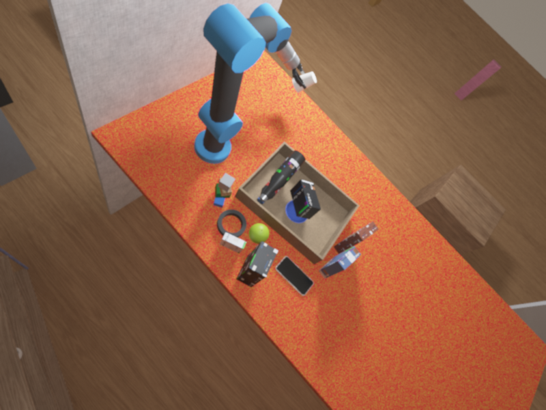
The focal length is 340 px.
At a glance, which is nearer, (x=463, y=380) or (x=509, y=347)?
(x=463, y=380)

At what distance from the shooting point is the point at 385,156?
2.777m

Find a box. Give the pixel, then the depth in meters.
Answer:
[257,264], 1.033 meters

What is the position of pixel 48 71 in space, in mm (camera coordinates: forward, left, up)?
(2134, 1409, 839)

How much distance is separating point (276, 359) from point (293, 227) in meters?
0.962

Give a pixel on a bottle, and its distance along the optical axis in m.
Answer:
[283,174], 1.259 m

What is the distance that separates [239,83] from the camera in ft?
3.173

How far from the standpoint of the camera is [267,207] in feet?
4.333

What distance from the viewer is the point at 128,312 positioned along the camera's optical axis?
5.748 feet

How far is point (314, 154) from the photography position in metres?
1.501

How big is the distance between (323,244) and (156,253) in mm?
1037

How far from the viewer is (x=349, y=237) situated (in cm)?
123.9

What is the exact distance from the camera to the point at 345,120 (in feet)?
9.164

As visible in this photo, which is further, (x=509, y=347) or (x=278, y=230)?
(x=509, y=347)

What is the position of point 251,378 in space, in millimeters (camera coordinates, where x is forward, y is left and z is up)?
(1813, 115, -928)

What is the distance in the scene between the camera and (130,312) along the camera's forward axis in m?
1.755

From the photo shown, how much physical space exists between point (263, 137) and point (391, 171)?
5.311 ft

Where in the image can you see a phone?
[294,275]

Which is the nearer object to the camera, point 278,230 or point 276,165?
point 278,230

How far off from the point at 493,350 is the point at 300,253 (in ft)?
2.978
